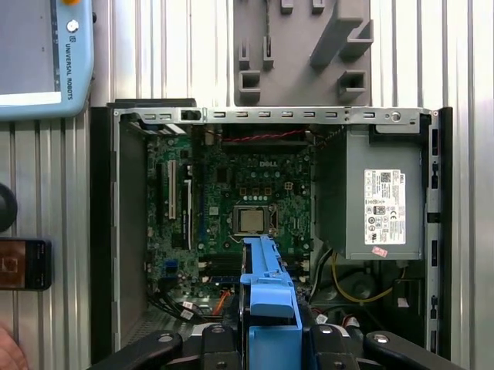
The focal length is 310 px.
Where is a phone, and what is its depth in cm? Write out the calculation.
Pixel: (25, 257)
Endpoints: (26, 239), (26, 290)
Apparent size = 290 − 239 = 51 px
Real size ≈ 7.8 cm
Distance = focal length × real size / apparent size = 310 × 7.8 / 51 = 47.4 cm
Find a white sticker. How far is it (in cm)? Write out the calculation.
Pixel: (384, 200)
Endpoints: (384, 169), (384, 243)
Apparent size = 243 − 169 = 74 px
Real size ≈ 7.6 cm
Distance = focal length × real size / apparent size = 310 × 7.6 / 74 = 31.8 cm
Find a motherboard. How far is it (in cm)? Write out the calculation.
Pixel: (213, 196)
Endpoints: (148, 215), (310, 218)
Apparent size = √((310 − 148)² + (218 − 215)²) = 162 px
Real size ≈ 24.1 cm
Distance = focal length × real size / apparent size = 310 × 24.1 / 162 = 46.1 cm
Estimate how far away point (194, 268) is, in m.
0.453
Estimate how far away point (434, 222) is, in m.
0.303
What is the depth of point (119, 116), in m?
0.303
